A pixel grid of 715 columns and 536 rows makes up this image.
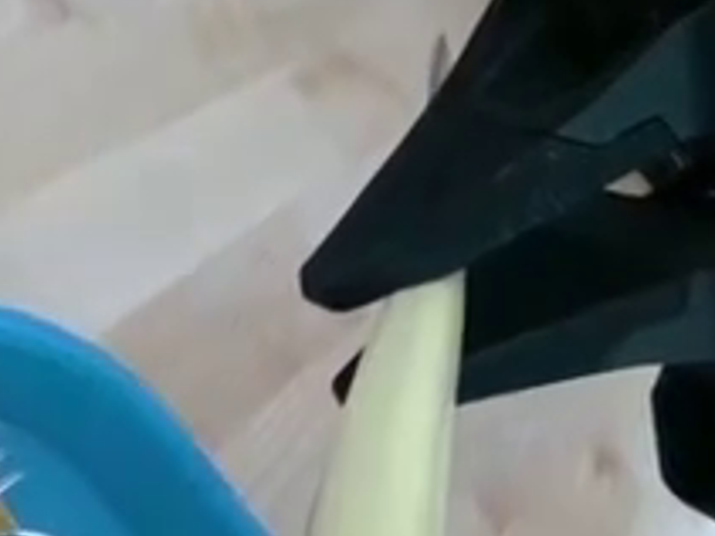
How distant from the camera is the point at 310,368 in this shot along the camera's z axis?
37.2 cm

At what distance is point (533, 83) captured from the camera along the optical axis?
0.542 feet

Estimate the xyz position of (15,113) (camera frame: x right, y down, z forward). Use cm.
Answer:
(-10.6, -4.7, 33.9)

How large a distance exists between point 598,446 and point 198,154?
213mm

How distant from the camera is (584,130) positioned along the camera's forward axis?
0.15 metres

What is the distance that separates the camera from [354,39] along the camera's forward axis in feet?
1.65

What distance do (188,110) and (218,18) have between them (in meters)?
0.06

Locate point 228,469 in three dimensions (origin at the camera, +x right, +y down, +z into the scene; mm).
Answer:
(-39, 61, 324)

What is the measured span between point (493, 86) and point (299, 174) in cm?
26.2

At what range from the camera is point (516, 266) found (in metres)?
0.17

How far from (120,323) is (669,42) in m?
0.21

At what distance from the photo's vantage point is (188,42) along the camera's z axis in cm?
41.9

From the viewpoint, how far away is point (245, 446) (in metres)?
0.33

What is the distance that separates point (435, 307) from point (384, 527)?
0.159 feet

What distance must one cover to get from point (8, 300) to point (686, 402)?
0.18 meters

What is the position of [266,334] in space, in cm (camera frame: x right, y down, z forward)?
(-3.1, 2.3, 36.5)

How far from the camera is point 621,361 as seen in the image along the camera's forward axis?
174 millimetres

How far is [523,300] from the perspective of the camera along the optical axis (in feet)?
0.55
